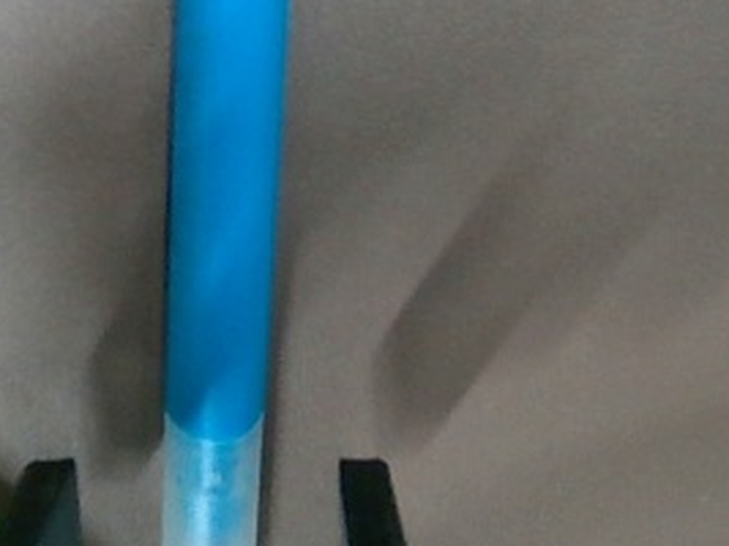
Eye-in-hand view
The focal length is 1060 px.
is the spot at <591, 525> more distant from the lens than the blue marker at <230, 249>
Yes.
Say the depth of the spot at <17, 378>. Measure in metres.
About 0.165 m.
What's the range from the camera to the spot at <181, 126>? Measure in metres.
Roughly 0.144 m.
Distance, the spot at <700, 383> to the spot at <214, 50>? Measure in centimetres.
My estimate is 10.3 cm.
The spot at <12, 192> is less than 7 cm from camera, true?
No.
